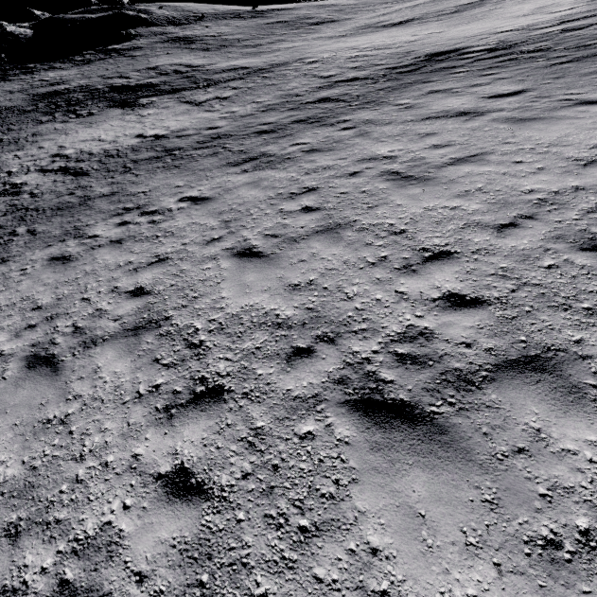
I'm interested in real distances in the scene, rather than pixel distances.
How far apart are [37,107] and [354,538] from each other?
35.7m

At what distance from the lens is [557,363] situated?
3.29 meters

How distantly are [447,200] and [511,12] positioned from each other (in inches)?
1101

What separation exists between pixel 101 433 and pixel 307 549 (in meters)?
2.98

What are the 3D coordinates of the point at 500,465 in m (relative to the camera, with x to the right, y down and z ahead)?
(1.85, 1.53, 2.75)

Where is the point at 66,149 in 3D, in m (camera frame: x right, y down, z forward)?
(-13.01, -8.40, 17.08)

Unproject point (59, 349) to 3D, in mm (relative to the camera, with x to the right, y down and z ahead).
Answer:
(-4263, 909, 5415)

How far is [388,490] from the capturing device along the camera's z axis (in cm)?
281

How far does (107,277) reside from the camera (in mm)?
6917

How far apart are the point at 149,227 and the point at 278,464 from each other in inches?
298

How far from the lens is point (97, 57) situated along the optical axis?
122 ft

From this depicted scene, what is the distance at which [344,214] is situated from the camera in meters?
6.61

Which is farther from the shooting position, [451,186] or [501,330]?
[451,186]

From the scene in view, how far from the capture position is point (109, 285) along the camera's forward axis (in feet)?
21.8

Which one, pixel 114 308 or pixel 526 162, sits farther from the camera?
pixel 526 162

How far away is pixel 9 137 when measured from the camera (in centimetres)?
2080

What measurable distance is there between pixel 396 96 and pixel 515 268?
449 inches

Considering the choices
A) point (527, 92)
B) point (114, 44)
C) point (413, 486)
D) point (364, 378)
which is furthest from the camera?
point (114, 44)

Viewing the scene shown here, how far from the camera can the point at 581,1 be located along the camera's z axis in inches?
759

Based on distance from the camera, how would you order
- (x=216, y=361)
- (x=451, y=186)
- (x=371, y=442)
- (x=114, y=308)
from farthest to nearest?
1. (x=451, y=186)
2. (x=114, y=308)
3. (x=216, y=361)
4. (x=371, y=442)

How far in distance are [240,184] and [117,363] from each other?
642 cm

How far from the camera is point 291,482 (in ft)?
9.96

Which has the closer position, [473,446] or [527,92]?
[473,446]
